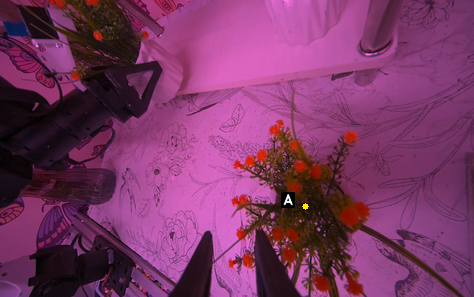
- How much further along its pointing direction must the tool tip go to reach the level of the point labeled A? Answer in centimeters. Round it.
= 3
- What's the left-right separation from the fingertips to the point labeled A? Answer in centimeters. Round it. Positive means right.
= 5
